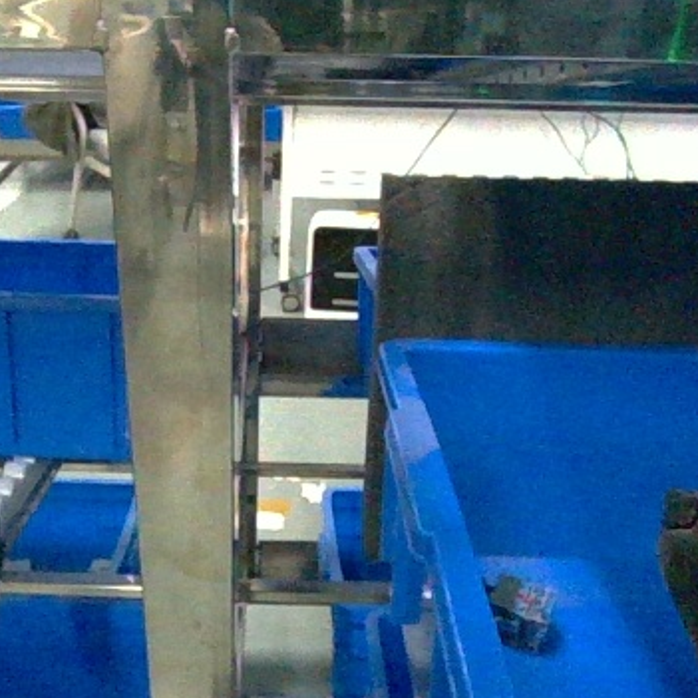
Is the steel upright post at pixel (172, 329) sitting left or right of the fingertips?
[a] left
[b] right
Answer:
[a] left
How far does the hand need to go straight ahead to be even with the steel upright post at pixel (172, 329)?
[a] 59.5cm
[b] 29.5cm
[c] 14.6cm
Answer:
[c] 14.6cm
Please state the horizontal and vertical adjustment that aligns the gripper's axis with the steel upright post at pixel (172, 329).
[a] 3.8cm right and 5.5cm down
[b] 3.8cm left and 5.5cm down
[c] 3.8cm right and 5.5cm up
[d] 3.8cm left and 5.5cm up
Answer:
[b] 3.8cm left and 5.5cm down
